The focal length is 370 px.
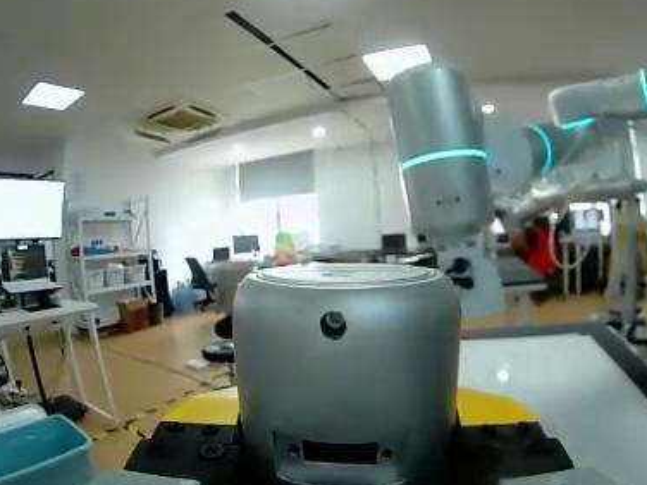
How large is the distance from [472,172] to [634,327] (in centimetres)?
214.8

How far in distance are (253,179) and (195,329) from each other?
252.5 cm

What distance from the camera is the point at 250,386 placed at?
0.243ft

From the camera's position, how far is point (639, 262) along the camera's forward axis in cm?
166.4

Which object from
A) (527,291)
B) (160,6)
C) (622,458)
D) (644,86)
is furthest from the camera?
(160,6)

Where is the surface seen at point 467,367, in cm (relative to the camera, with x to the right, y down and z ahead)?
(25.4, 22.7, 59.2)

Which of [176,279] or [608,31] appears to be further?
[176,279]

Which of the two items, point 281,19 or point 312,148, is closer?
point 281,19

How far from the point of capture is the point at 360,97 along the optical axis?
4.039m

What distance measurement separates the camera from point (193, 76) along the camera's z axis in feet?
10.092

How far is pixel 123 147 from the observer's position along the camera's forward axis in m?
4.668

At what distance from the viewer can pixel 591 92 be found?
0.544m

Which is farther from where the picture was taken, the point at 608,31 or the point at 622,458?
the point at 608,31

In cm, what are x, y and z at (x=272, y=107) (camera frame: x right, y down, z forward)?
(-64.2, -164.3, 422.0)

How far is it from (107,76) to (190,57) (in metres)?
0.859

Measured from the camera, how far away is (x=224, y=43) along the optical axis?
259.2 cm

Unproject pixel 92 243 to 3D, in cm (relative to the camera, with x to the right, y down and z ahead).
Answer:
(-299.1, 2.7, 401.8)

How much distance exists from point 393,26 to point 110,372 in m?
3.674

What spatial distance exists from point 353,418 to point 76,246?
495.5 centimetres

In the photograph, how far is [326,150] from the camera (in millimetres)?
5200

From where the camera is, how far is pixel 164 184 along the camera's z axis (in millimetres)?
5299

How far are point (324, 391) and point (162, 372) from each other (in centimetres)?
311.9

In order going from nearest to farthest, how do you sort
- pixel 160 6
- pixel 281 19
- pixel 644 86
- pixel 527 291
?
pixel 644 86, pixel 527 291, pixel 160 6, pixel 281 19
